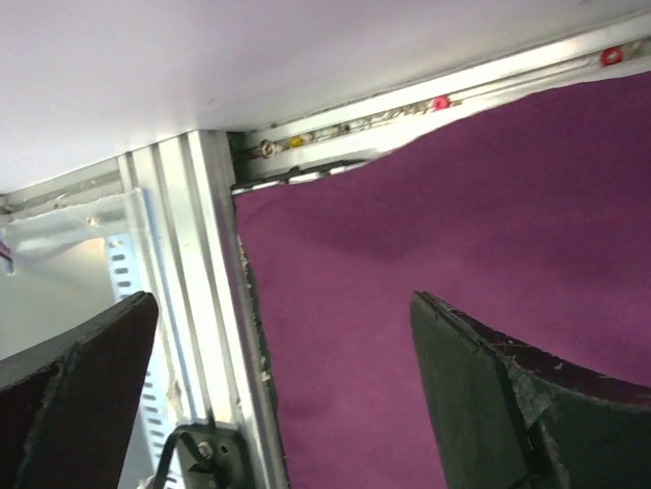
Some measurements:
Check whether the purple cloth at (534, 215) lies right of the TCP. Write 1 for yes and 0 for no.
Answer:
1
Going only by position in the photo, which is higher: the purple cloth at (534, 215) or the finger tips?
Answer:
the purple cloth at (534, 215)
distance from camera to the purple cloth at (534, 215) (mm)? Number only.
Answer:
190
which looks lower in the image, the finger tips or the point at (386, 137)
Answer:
the finger tips
